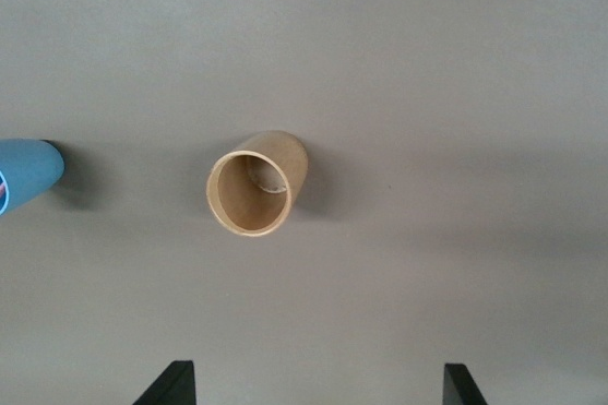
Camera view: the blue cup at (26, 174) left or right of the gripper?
left

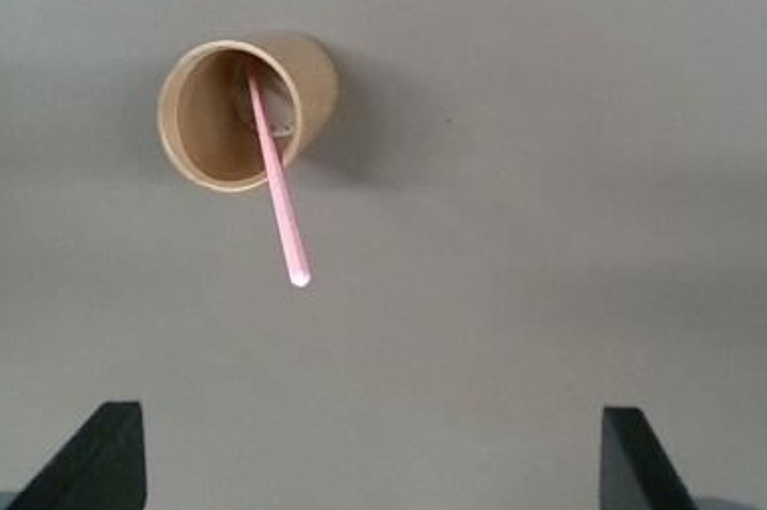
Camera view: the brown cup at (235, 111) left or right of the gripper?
left

